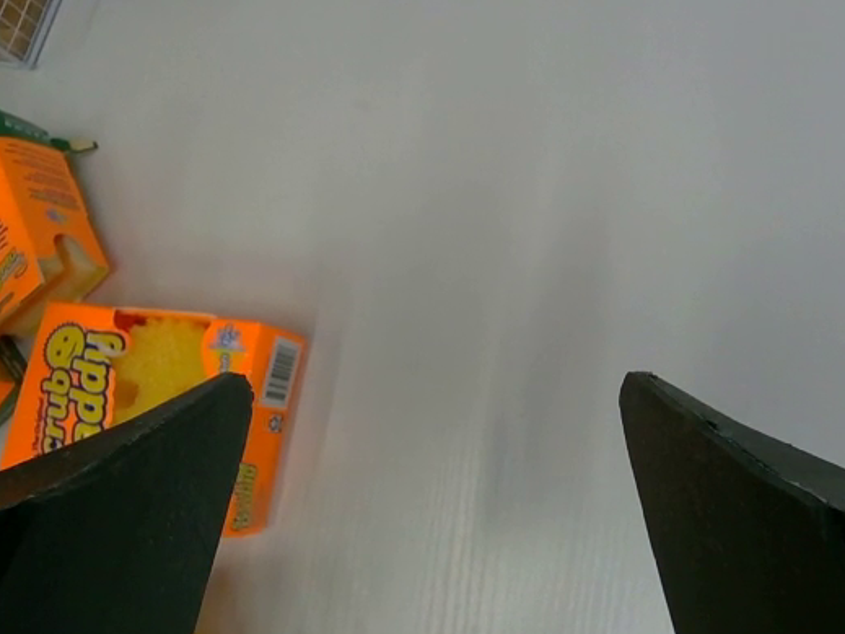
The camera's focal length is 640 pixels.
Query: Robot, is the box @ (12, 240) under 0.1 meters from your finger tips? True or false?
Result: false
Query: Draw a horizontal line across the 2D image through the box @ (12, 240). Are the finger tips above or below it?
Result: below
